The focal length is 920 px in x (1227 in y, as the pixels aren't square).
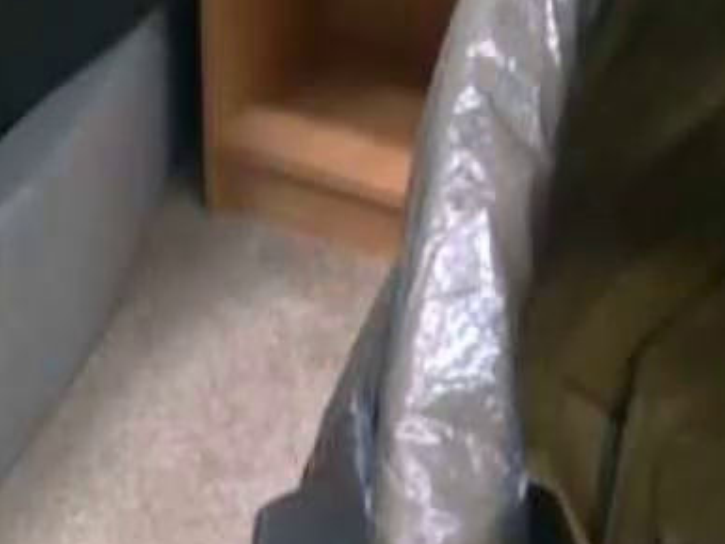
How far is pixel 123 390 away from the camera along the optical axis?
0.836 meters

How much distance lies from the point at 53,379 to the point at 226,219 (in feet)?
0.990

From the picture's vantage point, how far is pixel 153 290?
3.096 feet

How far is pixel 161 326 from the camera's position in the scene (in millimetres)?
906

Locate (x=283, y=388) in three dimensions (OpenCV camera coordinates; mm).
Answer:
(-76, 83, 861)

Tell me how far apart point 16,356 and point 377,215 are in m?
0.413

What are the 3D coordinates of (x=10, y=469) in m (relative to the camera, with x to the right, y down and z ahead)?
(-0.296, 0.124, 0.748)

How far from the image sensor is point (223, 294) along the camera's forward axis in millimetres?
951

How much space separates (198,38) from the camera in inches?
40.70

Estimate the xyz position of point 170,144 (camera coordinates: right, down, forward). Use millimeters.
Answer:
(-214, -103, 1028)

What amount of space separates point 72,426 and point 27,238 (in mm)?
146

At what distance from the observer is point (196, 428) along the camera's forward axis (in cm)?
81.4

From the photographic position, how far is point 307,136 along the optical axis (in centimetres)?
105.4

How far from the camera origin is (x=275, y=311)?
938 millimetres

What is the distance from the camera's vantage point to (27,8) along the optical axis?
0.698 meters
